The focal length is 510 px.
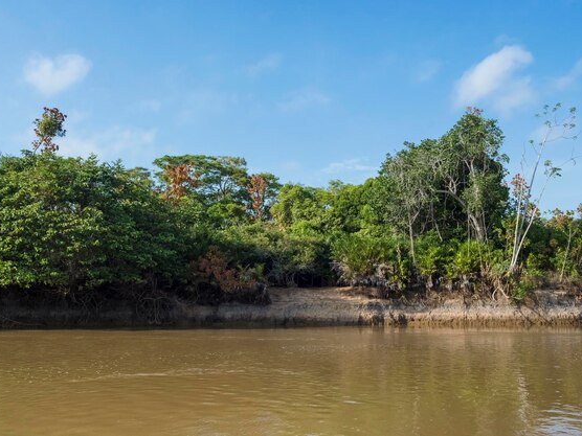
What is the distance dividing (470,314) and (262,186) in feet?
73.8

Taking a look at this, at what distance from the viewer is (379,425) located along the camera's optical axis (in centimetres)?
624

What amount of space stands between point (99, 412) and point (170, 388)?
64.0 inches

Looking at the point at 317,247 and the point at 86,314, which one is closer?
the point at 86,314

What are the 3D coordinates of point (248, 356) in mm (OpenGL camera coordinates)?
(-997, -3246, -12043)

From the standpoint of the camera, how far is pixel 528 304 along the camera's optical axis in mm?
22613

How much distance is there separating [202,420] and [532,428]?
3.96 meters

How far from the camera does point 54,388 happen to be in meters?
8.07

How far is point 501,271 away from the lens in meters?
22.4

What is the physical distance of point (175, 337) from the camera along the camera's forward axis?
646 inches

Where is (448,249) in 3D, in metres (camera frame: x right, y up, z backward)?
(7.13, -1.42, -23.43)

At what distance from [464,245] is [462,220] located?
3.91 m

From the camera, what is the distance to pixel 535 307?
22.7 meters

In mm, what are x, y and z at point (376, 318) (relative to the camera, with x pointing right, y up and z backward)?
(3752, -4425, -22700)

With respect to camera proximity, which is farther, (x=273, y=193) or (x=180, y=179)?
(x=273, y=193)

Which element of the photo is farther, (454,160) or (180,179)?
(180,179)

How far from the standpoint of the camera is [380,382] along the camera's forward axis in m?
8.84

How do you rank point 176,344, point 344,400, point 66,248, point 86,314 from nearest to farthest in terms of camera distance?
point 344,400
point 176,344
point 66,248
point 86,314

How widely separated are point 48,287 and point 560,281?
2210 cm

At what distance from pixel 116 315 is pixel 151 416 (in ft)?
53.3

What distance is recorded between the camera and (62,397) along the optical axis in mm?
7450

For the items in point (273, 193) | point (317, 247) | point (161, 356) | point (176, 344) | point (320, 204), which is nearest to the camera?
point (161, 356)

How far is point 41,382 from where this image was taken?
28.1 feet
